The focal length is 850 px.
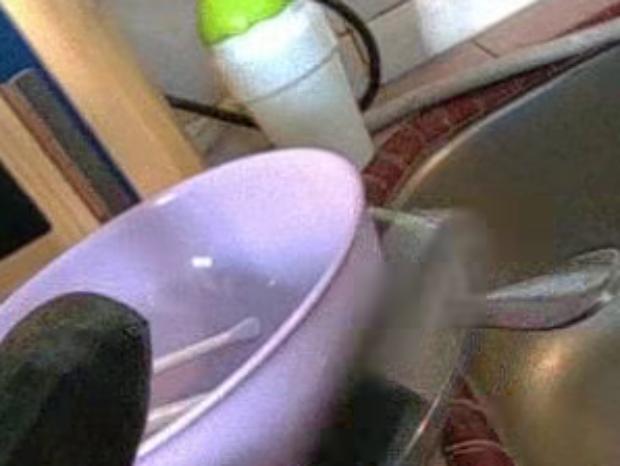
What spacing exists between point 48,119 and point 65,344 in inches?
9.01

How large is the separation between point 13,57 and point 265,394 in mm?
172

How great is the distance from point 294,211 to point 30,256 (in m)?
0.116

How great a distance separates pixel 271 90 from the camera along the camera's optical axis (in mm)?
359

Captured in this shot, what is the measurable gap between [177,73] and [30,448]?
0.399 m

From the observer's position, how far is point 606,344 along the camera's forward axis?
41.1 cm

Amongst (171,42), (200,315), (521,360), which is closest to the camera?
(200,315)

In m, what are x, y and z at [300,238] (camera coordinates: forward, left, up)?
(0.256, 0.003, -0.002)

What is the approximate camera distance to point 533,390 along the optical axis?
38.6cm

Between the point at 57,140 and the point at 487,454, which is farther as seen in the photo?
the point at 57,140

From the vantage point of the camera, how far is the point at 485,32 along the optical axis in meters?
0.463

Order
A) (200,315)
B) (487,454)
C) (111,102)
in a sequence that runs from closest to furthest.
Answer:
(487,454) < (200,315) < (111,102)

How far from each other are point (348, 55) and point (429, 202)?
0.112m

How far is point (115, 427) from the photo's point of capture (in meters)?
0.089

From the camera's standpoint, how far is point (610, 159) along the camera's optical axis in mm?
402

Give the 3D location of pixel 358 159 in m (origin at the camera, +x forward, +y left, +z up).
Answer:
(0.387, -0.023, 0.034)

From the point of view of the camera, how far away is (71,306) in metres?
0.095

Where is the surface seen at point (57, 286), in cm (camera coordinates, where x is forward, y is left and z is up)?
(27.8, 8.2, -1.8)

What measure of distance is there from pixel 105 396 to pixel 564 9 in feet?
1.327

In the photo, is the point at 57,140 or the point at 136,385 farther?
the point at 57,140

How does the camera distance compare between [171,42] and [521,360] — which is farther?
[171,42]

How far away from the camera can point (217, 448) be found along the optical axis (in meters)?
0.173

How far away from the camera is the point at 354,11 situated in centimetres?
43.1
